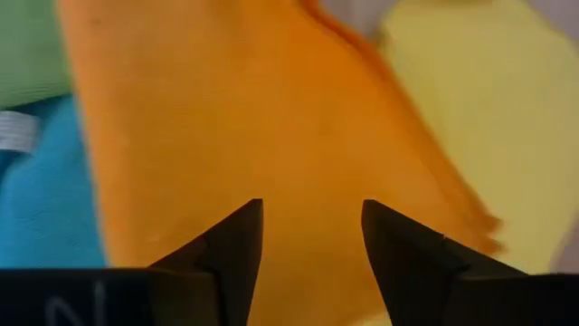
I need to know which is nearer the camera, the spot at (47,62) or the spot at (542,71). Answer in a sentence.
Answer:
The closer one is the spot at (47,62).
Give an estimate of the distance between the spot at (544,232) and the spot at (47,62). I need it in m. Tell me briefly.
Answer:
Estimated: 0.334 m.
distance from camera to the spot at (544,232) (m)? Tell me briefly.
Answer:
Depth: 0.208 m.
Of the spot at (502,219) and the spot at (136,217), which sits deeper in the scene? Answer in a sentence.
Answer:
The spot at (502,219) is further away.
